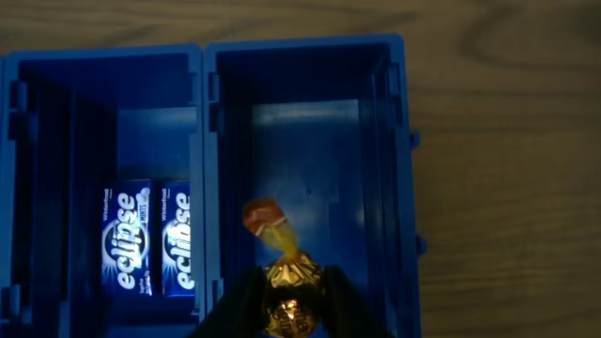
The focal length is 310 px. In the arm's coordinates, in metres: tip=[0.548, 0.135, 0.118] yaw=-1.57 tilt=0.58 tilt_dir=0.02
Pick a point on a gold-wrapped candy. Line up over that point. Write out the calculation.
Gold-wrapped candy: pixel (291, 281)
Spot straight below the gripper: (299, 266)
Gap right in the image ≈ -0.002 m
Gap up in the image ≈ 0.000 m
Image right, in the arm's axes = (cos(yaw), sin(yaw)) = (cos(-1.57), sin(-1.57)) = (0.001, -1.000)
Image up, in the arm's axes = (-sin(yaw), cos(yaw)) = (1.000, 0.001)
Move = gap right × image right + gap up × image up = -0.002 × (0.001, -1.000) + 0.000 × (1.000, 0.001) = (0.000, 0.002) m
Target = tip + move = (0.548, 0.135) + (0.000, 0.002) = (0.548, 0.137) m
Length of the move = √(0.000² + 0.002²) = 0.002 m
Lined up to begin with (within 0.02 m)? 0.002 < 0.02, so yes
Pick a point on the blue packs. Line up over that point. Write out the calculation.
Blue packs: pixel (149, 238)
Spot straight below the gripper: (299, 266)
Gap right in the image ≈ -0.097 m
Gap up in the image ≈ -0.007 m, ignoring height (the point only appears above the landing spot because of the viewpoint)
Image right, in the arm's axes = (cos(yaw), sin(yaw)) = (cos(-1.57), sin(-1.57)) = (0.001, -1.000)
Image up, in the arm's axes = (-sin(yaw), cos(yaw)) = (1.000, 0.001)
Move = gap right × image right + gap up × image up = -0.097 × (0.001, -1.000) + (-0.007) × (1.000, 0.001) = (-0.007, 0.097) m
Target = tip + move = (0.548, 0.135) + (-0.007, 0.097) = (0.541, 0.232) m
Length of the move = √((-0.007)² + 0.097²) = 0.097 m
Lined up to begin with (within 0.02 m)? 0.097 ≥ 0.02, so no
